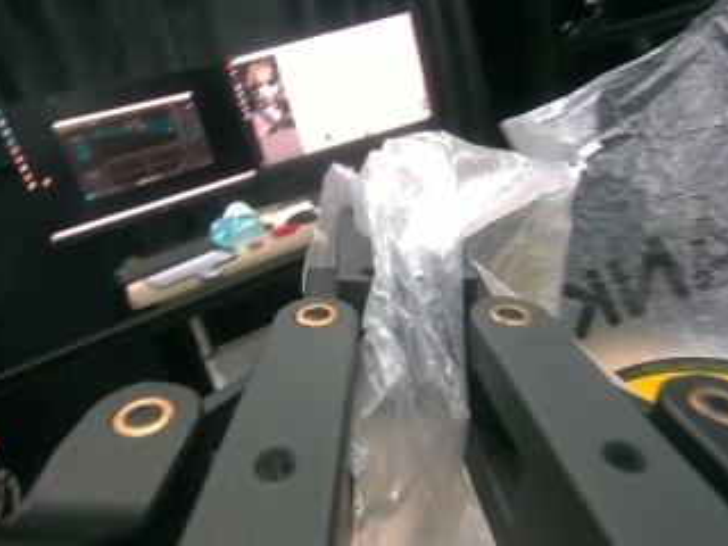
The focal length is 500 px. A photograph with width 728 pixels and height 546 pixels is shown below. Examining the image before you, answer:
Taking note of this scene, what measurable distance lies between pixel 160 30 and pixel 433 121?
1004 mm

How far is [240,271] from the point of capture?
1.104m

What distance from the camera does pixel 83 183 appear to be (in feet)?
4.316

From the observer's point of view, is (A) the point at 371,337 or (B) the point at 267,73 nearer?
(A) the point at 371,337

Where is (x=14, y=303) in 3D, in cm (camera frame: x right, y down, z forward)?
(-111.3, 9.8, 155.3)

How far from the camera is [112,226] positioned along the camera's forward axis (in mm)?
1372

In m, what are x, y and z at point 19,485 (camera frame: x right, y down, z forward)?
(-1.072, 0.662, 1.512)

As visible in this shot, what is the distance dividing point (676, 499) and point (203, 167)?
1.545 m

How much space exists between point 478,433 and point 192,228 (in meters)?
1.544

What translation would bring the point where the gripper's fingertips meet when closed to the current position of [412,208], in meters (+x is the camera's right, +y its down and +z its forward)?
(0.006, -0.009, -0.006)

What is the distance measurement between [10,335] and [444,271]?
189.0 cm

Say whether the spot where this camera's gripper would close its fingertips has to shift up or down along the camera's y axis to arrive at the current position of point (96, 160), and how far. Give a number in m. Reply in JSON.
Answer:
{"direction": "up", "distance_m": 0.300}

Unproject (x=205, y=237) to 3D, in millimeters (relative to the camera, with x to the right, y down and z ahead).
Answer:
(-461, -103, 1435)

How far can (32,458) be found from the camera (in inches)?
62.81

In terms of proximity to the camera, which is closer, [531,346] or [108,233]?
[531,346]

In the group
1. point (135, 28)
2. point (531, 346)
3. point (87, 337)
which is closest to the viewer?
point (531, 346)

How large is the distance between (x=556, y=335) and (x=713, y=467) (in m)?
0.026

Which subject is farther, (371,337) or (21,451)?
(21,451)

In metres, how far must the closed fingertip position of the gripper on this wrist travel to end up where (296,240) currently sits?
1.135

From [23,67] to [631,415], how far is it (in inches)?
77.09

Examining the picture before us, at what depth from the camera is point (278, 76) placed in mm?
1507

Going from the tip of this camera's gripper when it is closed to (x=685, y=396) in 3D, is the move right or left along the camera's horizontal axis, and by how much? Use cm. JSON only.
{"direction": "right", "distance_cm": 3.6}

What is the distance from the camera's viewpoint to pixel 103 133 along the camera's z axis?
1.323 meters

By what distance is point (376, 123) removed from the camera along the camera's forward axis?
164.9 cm

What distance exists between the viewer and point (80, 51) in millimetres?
1605

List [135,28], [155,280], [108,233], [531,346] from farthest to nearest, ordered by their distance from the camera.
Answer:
[135,28] → [108,233] → [155,280] → [531,346]

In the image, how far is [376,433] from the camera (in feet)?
0.275
